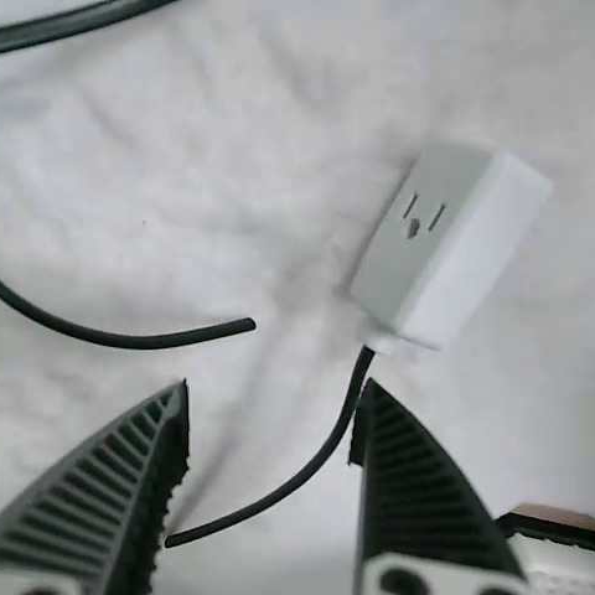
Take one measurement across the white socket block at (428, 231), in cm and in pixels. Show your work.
Physical size ≈ 3.4 cm
Endpoints: (388, 208), (499, 273)
Apparent size = √((499 - 388)² + (273 - 208)²) = 129 px
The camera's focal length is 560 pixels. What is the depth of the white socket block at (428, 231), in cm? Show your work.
Distance from the camera = focal length × physical size / apparent size = 560 × 3.4 / 129 = 14.8 cm
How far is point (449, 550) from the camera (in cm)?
8.0
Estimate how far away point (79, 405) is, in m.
0.188
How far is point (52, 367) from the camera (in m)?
0.179
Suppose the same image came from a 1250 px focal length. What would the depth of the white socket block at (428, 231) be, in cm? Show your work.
Distance from the camera = focal length × physical size / apparent size = 1250 × 3.4 / 129 = 32.9 cm
